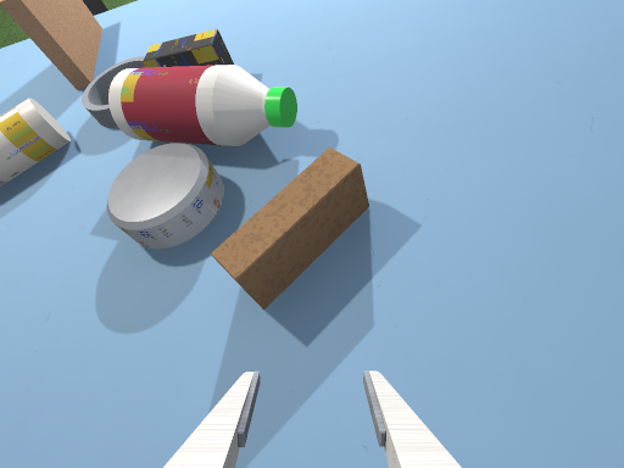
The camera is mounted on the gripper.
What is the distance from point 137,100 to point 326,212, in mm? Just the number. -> 202
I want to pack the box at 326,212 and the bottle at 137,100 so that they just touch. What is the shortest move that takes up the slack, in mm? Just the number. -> 64
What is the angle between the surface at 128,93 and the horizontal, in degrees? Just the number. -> 32
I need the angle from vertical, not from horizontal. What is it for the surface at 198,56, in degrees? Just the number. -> 0
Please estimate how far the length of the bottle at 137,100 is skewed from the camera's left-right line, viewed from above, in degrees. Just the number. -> 19
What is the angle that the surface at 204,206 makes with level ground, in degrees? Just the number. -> 90
